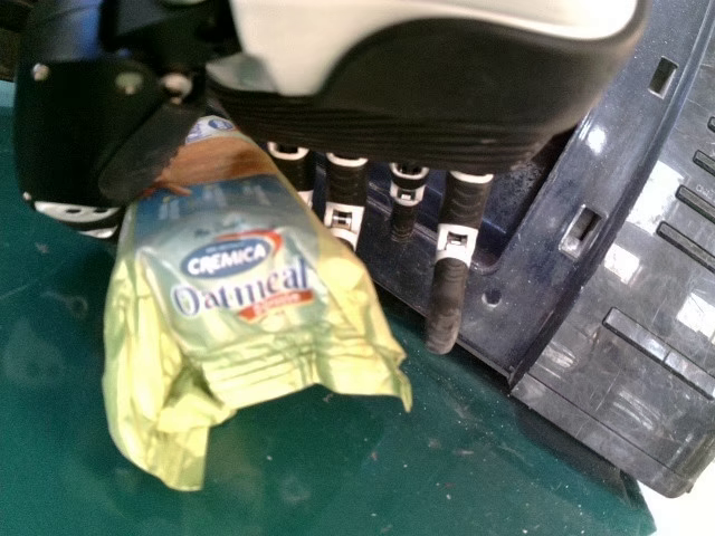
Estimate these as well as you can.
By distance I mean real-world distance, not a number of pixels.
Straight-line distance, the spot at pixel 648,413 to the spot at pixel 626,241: 7.4 centimetres.
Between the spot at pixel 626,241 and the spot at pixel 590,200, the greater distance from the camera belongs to the spot at pixel 590,200.
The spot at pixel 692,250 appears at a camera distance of 14.3 centimetres.
